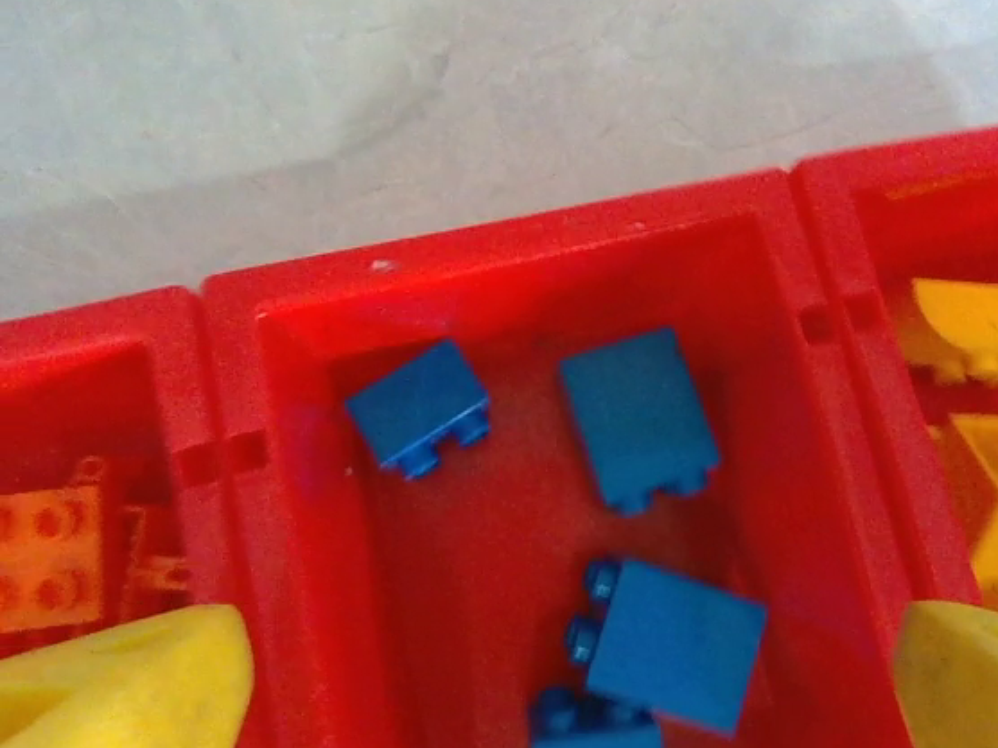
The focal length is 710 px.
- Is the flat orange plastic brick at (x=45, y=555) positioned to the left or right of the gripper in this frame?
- left
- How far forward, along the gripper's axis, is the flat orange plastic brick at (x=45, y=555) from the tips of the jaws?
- around 6.0cm
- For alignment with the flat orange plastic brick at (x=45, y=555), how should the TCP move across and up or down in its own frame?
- left by 12.1cm, down by 3.6cm
